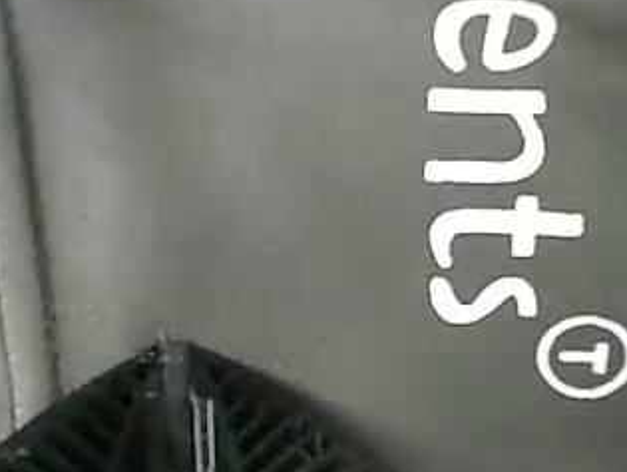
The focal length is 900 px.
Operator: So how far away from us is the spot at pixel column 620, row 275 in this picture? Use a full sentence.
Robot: Measured from the camera, the spot at pixel column 620, row 275 is 12.7 centimeters away.
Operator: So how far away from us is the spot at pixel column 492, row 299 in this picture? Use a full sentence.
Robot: Measured from the camera, the spot at pixel column 492, row 299 is 12.5 centimeters away.
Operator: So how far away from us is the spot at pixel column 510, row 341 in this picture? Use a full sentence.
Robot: Measured from the camera, the spot at pixel column 510, row 341 is 12.7 centimeters away.
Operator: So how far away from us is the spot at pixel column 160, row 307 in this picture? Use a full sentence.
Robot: Measured from the camera, the spot at pixel column 160, row 307 is 11.9 centimeters away.
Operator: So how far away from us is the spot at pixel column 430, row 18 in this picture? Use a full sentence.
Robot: Measured from the camera, the spot at pixel column 430, row 18 is 11.7 centimeters away.
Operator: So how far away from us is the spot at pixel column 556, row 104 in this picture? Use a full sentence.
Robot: Measured from the camera, the spot at pixel column 556, row 104 is 12.2 centimeters away.
